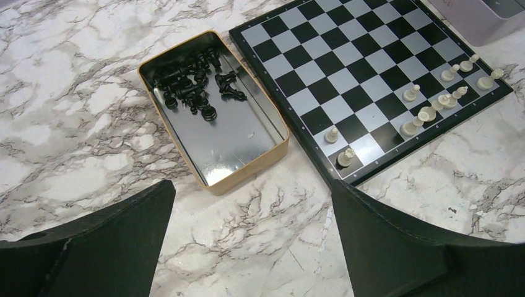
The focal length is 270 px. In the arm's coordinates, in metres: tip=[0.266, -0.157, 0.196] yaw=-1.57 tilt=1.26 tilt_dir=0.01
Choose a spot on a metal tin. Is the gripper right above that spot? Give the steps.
Metal tin: pixel (228, 146)
Where the gripper would land: (262, 226)
Gap right in the image ~ -0.043 m
Gap up in the image ~ 0.099 m
Image right, in the arm's axes = (cos(yaw), sin(yaw)) = (cos(-1.57), sin(-1.57)) = (0.001, -1.000)
Image up, in the arm's axes = (-sin(yaw), cos(yaw)) = (1.000, 0.001)
Move = gap right * image right + gap up * image up = -0.043 * (0.001, -1.000) + 0.099 * (1.000, 0.001) = (0.099, 0.043) m
Goal = tip + move = (0.266, -0.157) + (0.099, 0.043) = (0.365, -0.114) m
Length of the move = sqrt(0.099**2 + 0.043**2) = 0.108 m
Lined up (within 0.02 m)? 0.108 >= 0.02, so no
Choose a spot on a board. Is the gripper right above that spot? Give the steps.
Board: pixel (338, 54)
Where the gripper would land: (262, 226)
Gap right in the image ~ 0.108 m
Gap up in the image ~ 0.230 m
Image right, in the arm's axes = (cos(yaw), sin(yaw)) = (cos(-1.57), sin(-1.57)) = (0.001, -1.000)
Image up, in the arm's axes = (-sin(yaw), cos(yaw)) = (1.000, 0.001)
Move = gap right * image right + gap up * image up = 0.108 * (0.001, -1.000) + 0.230 * (1.000, 0.001) = (0.230, -0.108) m
Goal = tip + move = (0.266, -0.157) + (0.230, -0.108) = (0.496, -0.265) m
Length of the move = sqrt(0.230**2 + (-0.108)**2) = 0.254 m
Lined up (within 0.02 m)? 0.254 >= 0.02, so no
